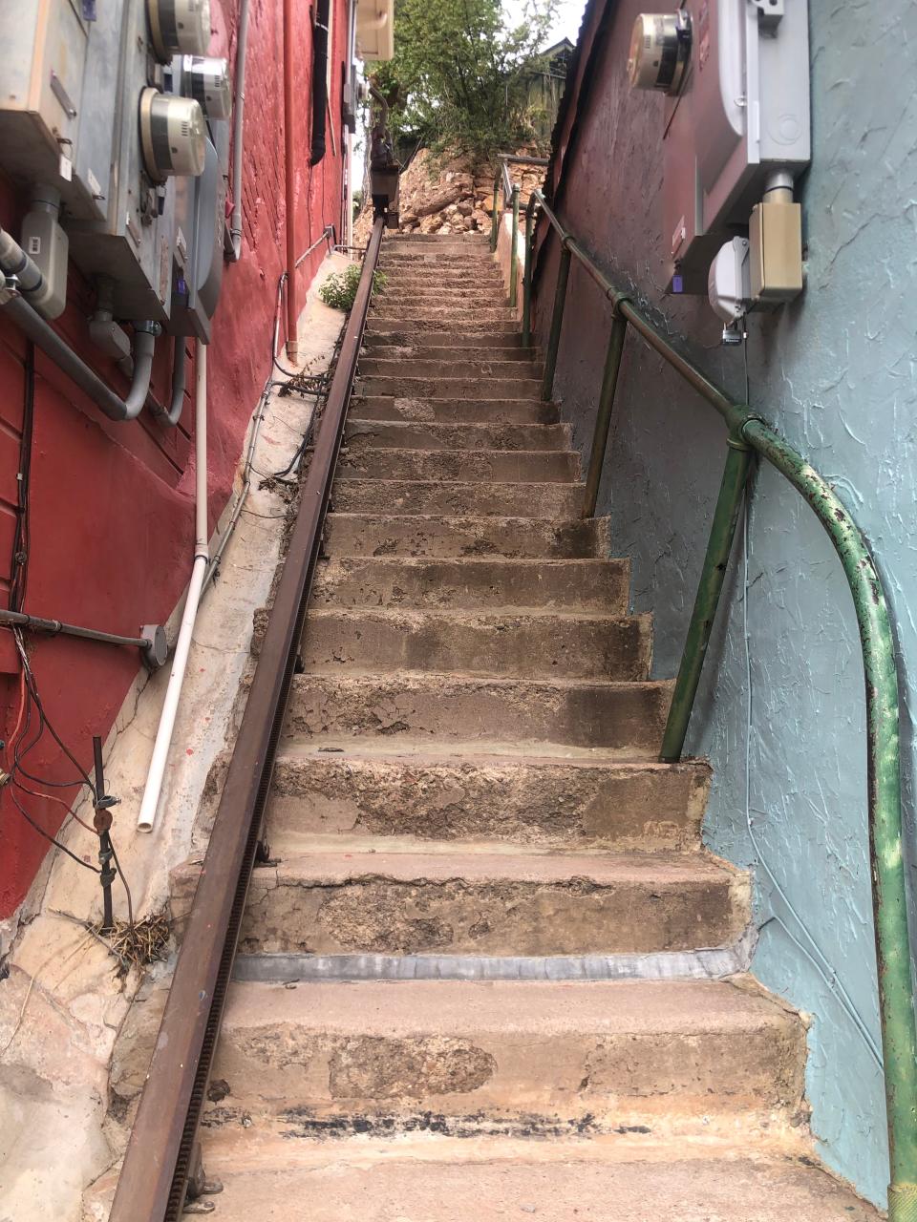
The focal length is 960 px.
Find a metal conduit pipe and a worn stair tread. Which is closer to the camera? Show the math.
Metal conduit pipe: pixel (188, 611), depth: about 259.3 cm
Worn stair tread: pixel (510, 1007), depth: about 173.3 cm
Compare the depths: 173.3 < 259.3
Closer: worn stair tread
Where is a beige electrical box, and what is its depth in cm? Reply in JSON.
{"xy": [776, 252], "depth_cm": 170.5}
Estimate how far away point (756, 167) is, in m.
1.71
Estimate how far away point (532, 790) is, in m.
2.15
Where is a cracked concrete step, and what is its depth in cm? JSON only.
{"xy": [511, 1051], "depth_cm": 165.9}
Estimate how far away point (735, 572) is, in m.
2.03
